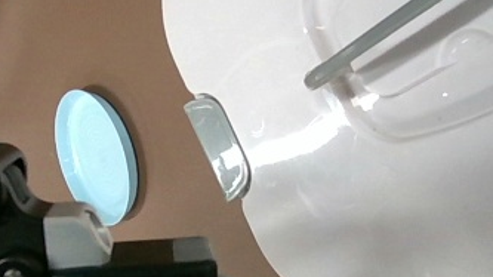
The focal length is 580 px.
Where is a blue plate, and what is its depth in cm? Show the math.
Position in the image: (95, 145)
Edge pixels: (75, 91), (118, 220)
Size in the image = √((118 − 75)² + (220 − 91)²) = 136 px
Physical size ≈ 17.8 cm
Distance = focal length × physical size ÷ size in the image = 580 × 17.8 ÷ 136 = 75.9 cm
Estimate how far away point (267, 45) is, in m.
0.295
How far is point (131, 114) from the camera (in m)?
0.693
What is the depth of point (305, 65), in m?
0.282
